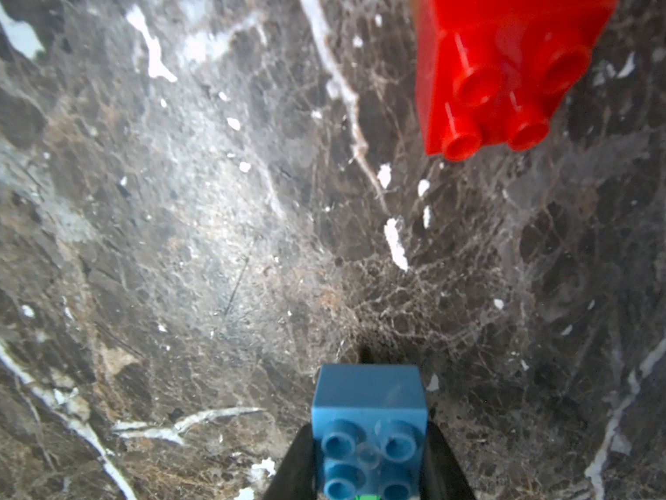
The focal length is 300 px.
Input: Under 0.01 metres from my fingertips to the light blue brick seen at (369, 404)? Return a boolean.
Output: false
